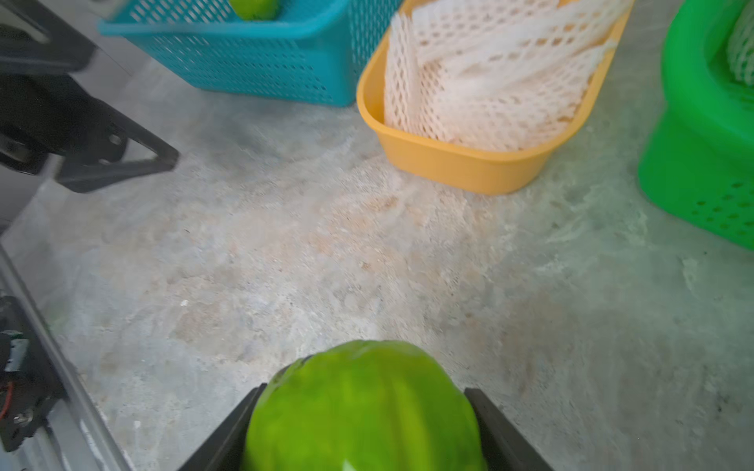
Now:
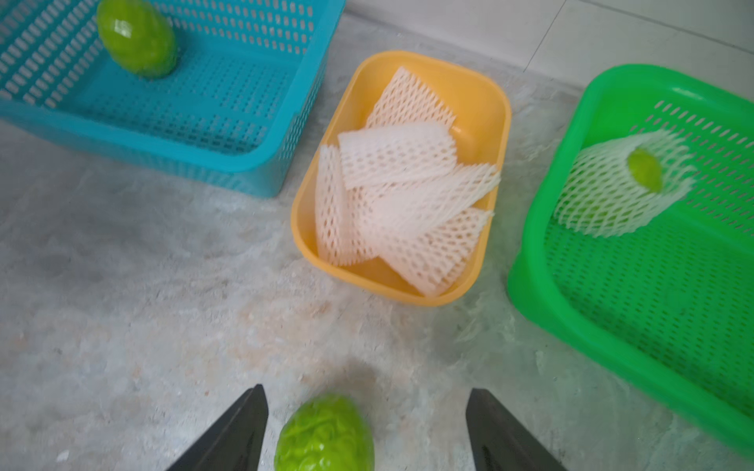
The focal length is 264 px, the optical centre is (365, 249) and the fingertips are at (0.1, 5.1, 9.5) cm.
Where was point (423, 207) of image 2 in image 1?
[512, 55]
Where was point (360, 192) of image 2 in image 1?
[431, 72]
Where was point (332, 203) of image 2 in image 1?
[401, 79]
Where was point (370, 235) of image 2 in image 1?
[443, 110]
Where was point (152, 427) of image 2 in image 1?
[240, 291]
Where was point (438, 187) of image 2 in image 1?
[535, 27]
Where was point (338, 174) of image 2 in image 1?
[409, 47]
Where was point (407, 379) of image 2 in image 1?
[478, 276]
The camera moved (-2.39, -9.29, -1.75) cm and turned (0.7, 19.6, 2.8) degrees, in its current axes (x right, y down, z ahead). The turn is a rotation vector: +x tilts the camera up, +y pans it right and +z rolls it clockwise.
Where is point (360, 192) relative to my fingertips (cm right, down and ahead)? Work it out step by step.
Match in image 1: (431, 72)
Lens distortion: small
Corrected for the turn = (431, 72) rotated by (-0.7, -19.6, -2.8) degrees = (331, 79)
Parallax in y = 79 − 192 = -113 px
Pixels from centre = 79 − 249 = -170 px
Depth = (focal length × move down − pixels from centre × move ahead) / parallax = (264 × (-9.29) − (-170) × (-1.75)) / (-113) = (-2452.56 − 297.5) / (-113) = -2750.06 / (-113) = 24.3 cm
Right of the camera ≈ -0.5 cm
Down from the camera ≈ -4.8 cm
From the fingertips = (right, down, depth) − fingertips = (-0.5, -4.8, 24.3) − (0.1, 5.1, 9.5) = (-0.6, -9.9, 14.8) cm
Between the fingers? no
